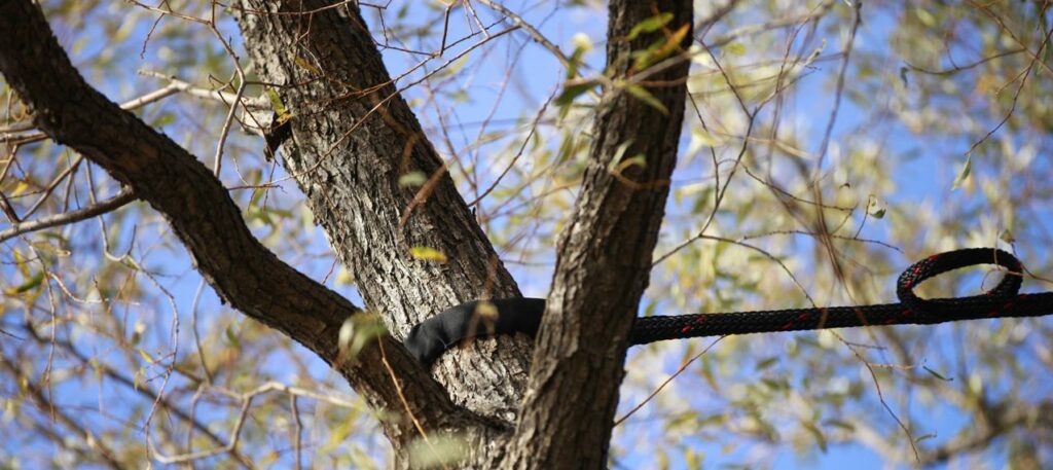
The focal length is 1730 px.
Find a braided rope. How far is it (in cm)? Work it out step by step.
Pixel: (870, 314)
Edges: (629, 336), (1050, 292)
Size in pixels = √((1050 - 629)² + (336 - 292)²) = 423 px
Real size ≈ 42.9 cm
Depth = focal length × real size / size in pixels = 1730 × 42.9 / 423 = 175.5 cm
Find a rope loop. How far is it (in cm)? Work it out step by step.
Pixel: (952, 264)
Edges: (896, 290), (1022, 266)
Size in pixels = √((1022 - 896)² + (290 - 266)²) = 128 px
Real size ≈ 13.0 cm
Depth = focal length × real size / size in pixels = 1730 × 13.0 / 128 = 175.7 cm
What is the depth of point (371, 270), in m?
1.83
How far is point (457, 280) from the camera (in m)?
1.80
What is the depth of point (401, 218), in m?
1.82
